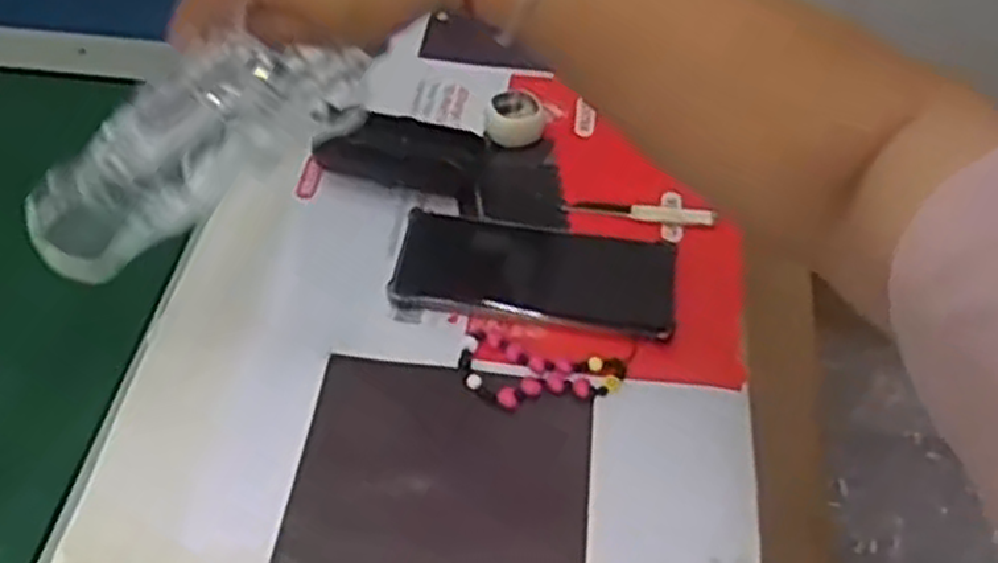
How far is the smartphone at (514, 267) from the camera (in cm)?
61.2
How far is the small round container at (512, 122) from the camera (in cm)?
70.5
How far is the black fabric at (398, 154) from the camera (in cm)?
67.3
